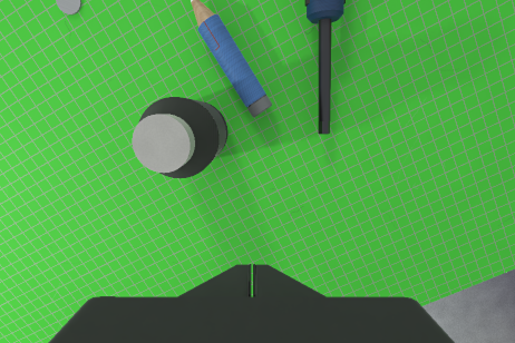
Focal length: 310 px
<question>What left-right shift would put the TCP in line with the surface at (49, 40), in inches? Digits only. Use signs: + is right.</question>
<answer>-6.3</answer>
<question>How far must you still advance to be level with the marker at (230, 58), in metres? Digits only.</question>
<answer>0.123</answer>
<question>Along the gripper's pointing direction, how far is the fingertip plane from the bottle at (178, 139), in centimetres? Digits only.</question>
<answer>3.7</answer>
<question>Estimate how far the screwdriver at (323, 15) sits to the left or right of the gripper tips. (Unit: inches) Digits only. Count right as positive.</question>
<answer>1.9</answer>
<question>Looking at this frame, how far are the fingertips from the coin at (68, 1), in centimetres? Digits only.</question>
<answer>25.0</answer>
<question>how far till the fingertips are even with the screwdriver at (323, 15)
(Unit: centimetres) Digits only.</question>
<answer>11.5</answer>
